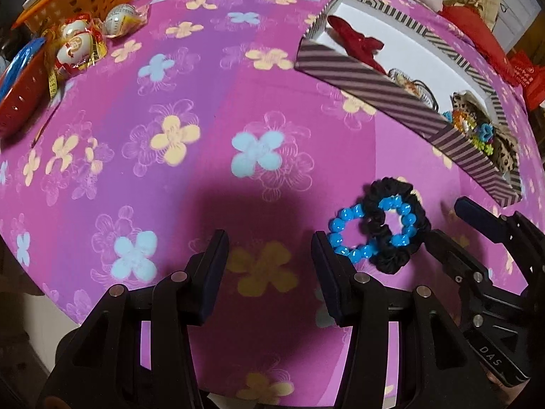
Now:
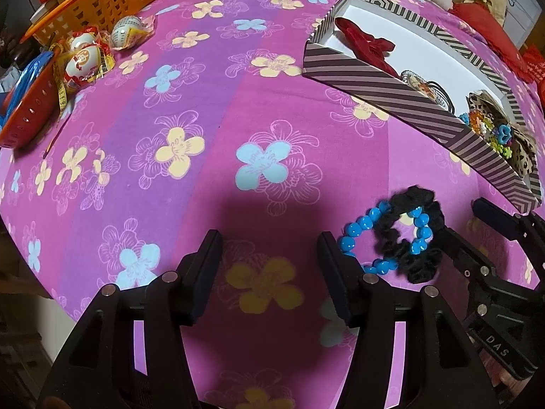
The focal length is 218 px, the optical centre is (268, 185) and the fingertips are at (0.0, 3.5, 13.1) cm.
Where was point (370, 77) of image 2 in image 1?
[360, 74]
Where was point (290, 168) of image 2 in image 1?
[283, 157]
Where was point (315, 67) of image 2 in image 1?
[308, 62]
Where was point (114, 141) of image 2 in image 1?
[107, 129]
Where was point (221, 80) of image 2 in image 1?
[216, 71]
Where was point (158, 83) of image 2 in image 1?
[152, 71]
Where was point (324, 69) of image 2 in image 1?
[316, 64]
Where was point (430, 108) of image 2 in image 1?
[416, 105]
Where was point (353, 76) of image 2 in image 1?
[344, 72]
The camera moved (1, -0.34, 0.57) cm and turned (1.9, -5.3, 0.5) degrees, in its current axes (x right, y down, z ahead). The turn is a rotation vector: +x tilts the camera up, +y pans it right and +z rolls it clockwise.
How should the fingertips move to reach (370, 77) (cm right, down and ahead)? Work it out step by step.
Same point in image 1: (360, 74)
Lens distortion: too large to triangulate
Depth ≈ 13.7 cm
Right of the camera ≈ 7.7 cm
Down from the camera ≈ -8.1 cm
Offset = (right, down, depth) − fingertips = (7.7, -8.1, 13.7) − (0.0, 3.5, 13.1) = (7.7, -11.6, 0.6) cm
Is that point where the fingertips would close? no
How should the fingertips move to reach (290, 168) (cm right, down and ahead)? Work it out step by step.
Same point in image 1: (283, 157)
Lens distortion: small
Without the rotation = (283, 157) rotated by (-1.9, 5.3, -0.5) degrees = (303, 164)
Disparity in x = 303 − 290 = 13 px
Pixels from centre = 303 − 268 = 35 px
Depth = (focal length × move right − pixels from centre × move ahead) ÷ disparity = (218 × 1 − 35 × 0.57) ÷ 13 = (218 − 19.95) ÷ 13 = 198.05 ÷ 13 = 15.2 cm
Right of the camera = (x − centre x) × depth ÷ focal length = (290 − 268) × 15.2 ÷ 218 = 1.5 cm
Down from the camera = (y − centre y) × depth ÷ focal length = (168 − 185) × 15.2 ÷ 218 = -1.2 cm
Offset = (right, down, depth) − fingertips = (1.5, -1.2, 15.2) − (0.0, 3.5, 13.1) = (1.5, -4.7, 2.1) cm
Is that point where the fingertips would close? no
